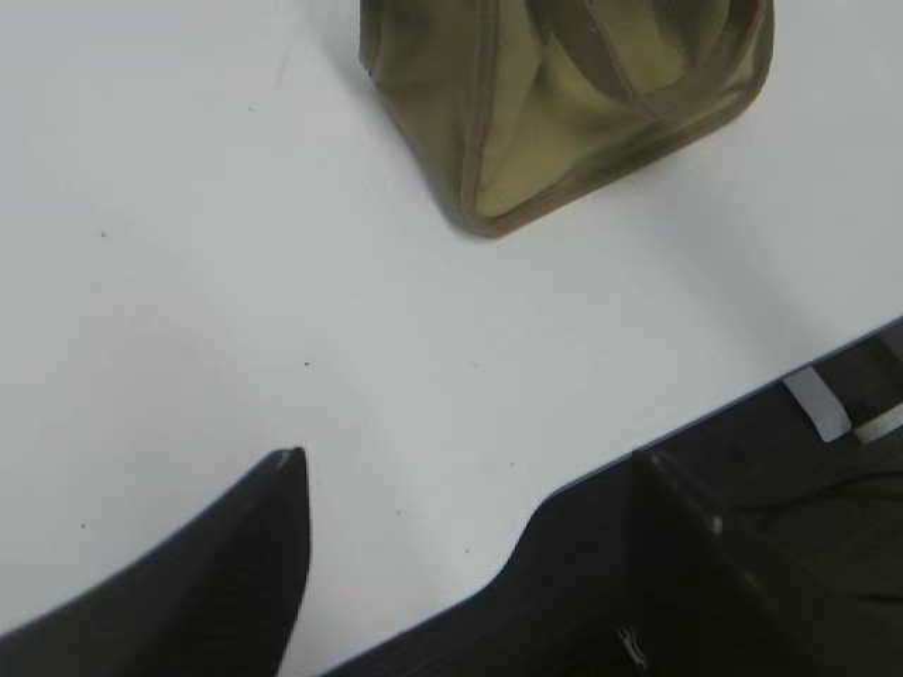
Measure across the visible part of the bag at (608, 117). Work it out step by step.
Physical size: about 20.0 cm
Endpoints: (395, 117), (732, 117)
Size in pixels = 732 - 395 = 337 px
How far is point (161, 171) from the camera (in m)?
0.392
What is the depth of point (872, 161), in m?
0.420
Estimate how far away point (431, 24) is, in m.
0.329
